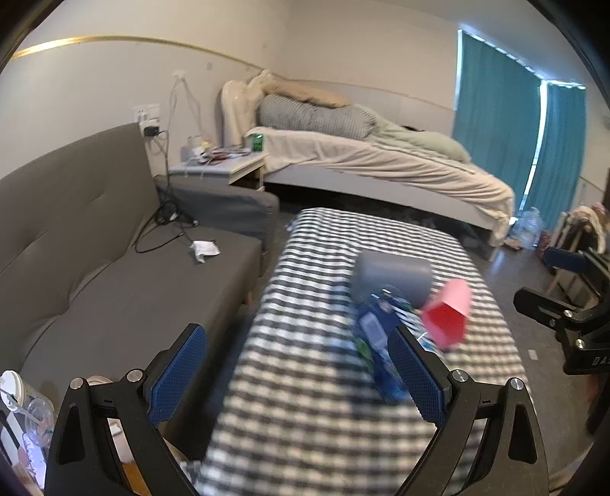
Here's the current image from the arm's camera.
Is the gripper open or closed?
The gripper in the foreground is open.
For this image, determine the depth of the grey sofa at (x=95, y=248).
22.1 inches
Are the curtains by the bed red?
No, the curtains are teal.
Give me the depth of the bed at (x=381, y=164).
50.2 inches
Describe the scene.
A room has a grey sofa on the left, a bed at the back and teal curtains on the right. In the middle is a surface covered with a black and white checked cloth, holding a grey cylinder, a pink container and a blue patterned package. Black gripper fingers with blue pads show in the foreground.
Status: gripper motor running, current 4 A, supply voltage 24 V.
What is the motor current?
4 A
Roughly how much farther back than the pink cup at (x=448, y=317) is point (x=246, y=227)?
23.7 inches
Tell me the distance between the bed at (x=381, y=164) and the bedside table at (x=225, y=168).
35.7 inches
